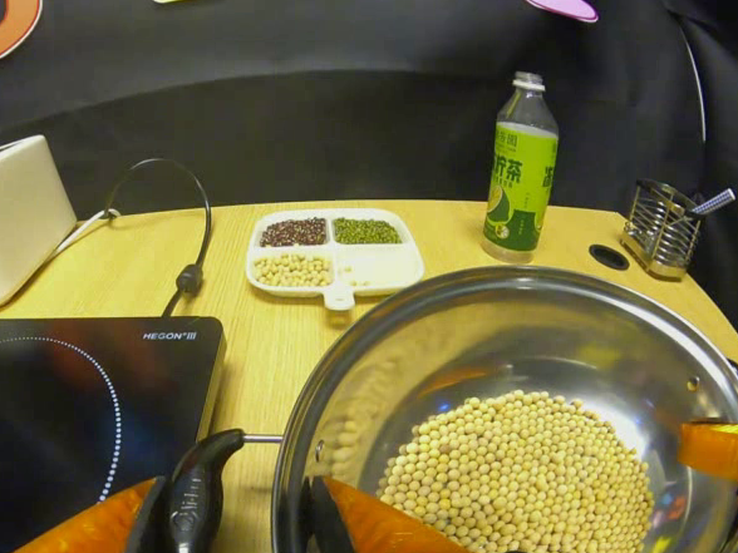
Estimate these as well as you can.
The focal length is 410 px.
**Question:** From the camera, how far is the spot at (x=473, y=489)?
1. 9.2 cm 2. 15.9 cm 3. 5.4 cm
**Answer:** 2. 15.9 cm

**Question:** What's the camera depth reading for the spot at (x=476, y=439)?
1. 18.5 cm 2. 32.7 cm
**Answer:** 1. 18.5 cm

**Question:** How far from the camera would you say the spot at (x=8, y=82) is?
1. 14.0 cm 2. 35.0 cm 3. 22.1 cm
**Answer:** 2. 35.0 cm

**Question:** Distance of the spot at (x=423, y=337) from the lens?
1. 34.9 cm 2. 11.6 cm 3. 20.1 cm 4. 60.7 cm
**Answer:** 3. 20.1 cm

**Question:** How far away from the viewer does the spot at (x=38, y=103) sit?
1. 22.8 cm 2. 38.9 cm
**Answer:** 2. 38.9 cm

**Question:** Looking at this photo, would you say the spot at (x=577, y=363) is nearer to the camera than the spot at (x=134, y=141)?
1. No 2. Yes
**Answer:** 2. Yes

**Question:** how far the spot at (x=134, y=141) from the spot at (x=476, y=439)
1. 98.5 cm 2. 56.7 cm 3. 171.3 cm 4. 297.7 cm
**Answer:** 2. 56.7 cm

